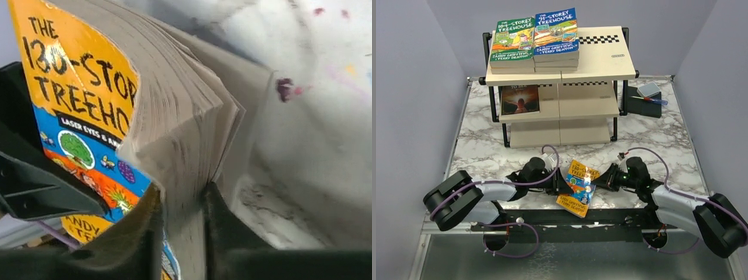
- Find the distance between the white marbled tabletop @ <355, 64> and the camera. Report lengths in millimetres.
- approximately 90 mm
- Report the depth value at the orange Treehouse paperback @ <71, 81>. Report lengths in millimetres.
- approximately 168 mm
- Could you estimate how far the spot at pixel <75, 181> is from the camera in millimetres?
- approximately 218 mm
